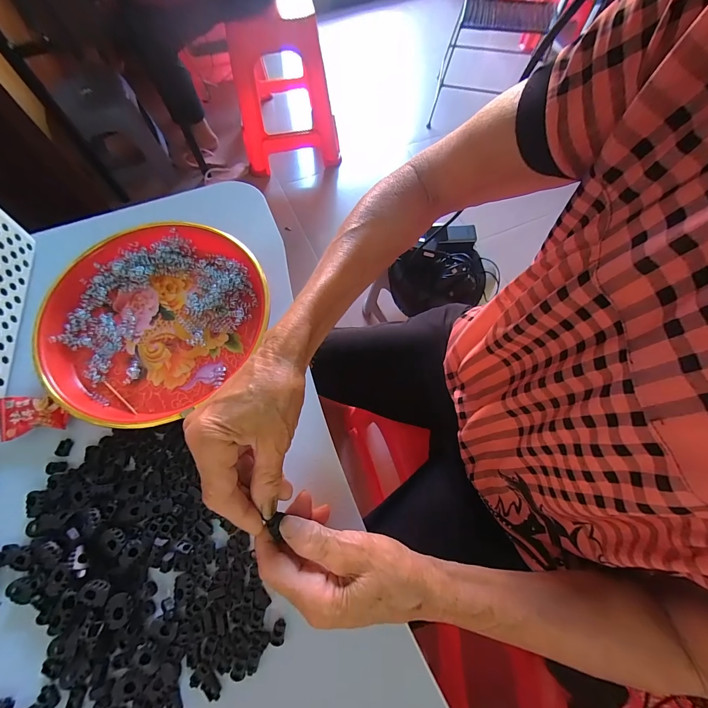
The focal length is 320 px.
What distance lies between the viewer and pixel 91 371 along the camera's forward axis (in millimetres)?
315

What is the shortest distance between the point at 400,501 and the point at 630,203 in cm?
42.6

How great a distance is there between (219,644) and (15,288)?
394mm

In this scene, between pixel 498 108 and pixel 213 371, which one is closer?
pixel 498 108

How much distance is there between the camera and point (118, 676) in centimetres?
23.1

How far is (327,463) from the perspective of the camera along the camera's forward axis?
0.292 metres

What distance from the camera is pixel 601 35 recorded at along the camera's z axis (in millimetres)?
179

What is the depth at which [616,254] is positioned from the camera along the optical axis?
7.48 inches

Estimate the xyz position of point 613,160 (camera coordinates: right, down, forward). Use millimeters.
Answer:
(152, -113, 190)

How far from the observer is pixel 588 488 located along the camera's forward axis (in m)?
0.228

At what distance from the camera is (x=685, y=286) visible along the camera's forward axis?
161 millimetres

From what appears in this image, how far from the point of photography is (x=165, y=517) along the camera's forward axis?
0.875ft

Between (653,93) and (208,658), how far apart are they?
0.444m

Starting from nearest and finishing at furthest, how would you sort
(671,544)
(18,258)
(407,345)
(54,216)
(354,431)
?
(671,544)
(18,258)
(407,345)
(354,431)
(54,216)

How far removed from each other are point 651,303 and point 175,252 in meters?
0.414

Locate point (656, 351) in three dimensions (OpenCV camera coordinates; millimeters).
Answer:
(160, -1, 172)

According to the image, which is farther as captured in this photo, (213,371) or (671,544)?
(213,371)

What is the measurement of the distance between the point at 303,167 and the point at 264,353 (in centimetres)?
150.9

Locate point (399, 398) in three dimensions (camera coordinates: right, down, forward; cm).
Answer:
(7.1, 7.2, 51.2)

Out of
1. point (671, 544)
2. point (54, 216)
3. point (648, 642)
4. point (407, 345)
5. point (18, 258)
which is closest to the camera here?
point (671, 544)

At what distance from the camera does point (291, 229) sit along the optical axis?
1.346 m

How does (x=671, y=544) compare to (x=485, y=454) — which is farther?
(x=485, y=454)

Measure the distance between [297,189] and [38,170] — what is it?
972 millimetres
